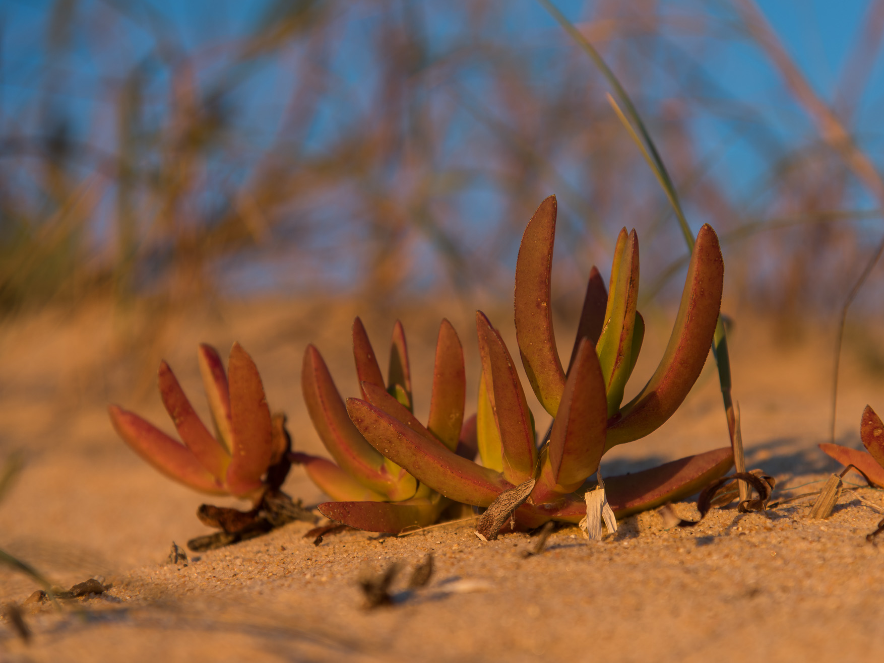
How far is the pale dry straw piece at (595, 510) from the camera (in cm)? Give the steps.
Edges: (597, 473), (616, 531)
True size ≈ 1.8 cm
Apparent size = √((616 - 597)² + (531 - 473)²) = 61 px
Focal length ≈ 4070 px
Depth = focal length × true size / apparent size = 4070 × 1.8 / 61 = 120.1 cm
